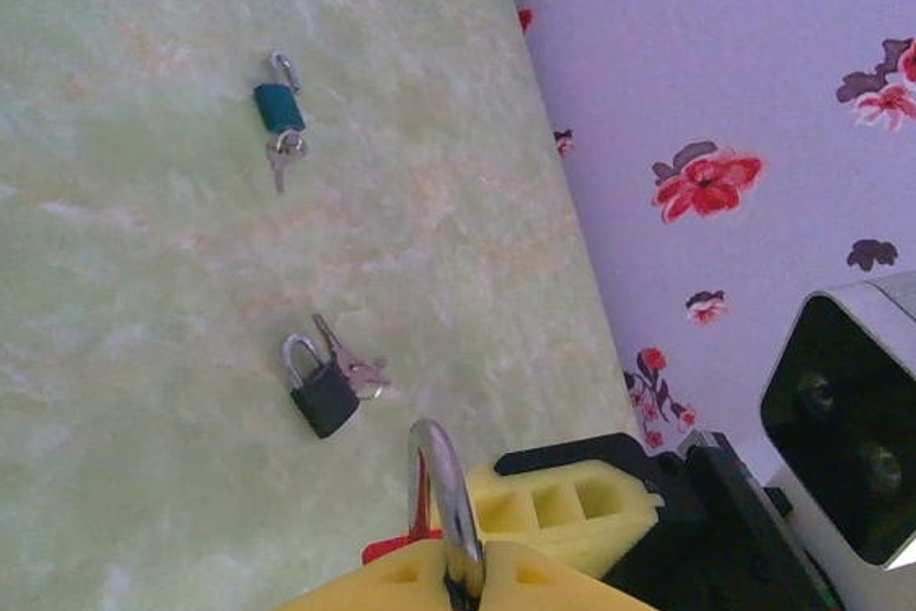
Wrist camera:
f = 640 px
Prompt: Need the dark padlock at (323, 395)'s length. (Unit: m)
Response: 0.05 m

